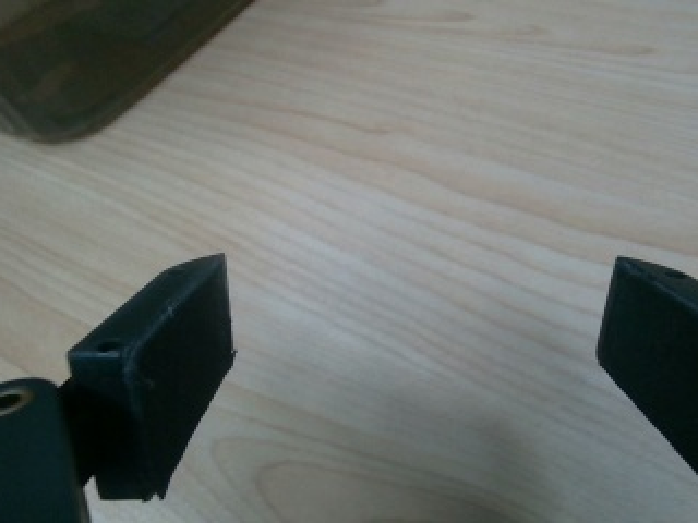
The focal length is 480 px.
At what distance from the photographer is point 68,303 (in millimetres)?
161

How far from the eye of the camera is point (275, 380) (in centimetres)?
13.8

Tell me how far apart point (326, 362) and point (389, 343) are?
0.064 ft

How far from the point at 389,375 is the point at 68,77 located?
0.179 metres

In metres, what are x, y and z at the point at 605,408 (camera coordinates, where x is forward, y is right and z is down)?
(0.122, 0.068, 0.039)

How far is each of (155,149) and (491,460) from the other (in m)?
0.173

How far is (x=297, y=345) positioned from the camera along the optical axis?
5.63 inches

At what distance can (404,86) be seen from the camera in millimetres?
208

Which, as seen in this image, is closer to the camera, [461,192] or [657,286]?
[657,286]

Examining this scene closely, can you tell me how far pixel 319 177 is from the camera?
182 millimetres

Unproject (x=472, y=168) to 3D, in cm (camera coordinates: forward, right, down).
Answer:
(17.6, 4.6, -3.5)

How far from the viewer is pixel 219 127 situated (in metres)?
0.205

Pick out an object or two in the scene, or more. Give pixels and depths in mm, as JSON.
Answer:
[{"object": "box", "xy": [70, 66], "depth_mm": 197}]

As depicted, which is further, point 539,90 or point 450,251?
point 539,90

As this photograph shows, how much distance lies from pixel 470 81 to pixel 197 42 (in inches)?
5.53

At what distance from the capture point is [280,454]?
0.126 metres

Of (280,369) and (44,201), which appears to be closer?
(280,369)

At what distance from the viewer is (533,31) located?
22.2 centimetres
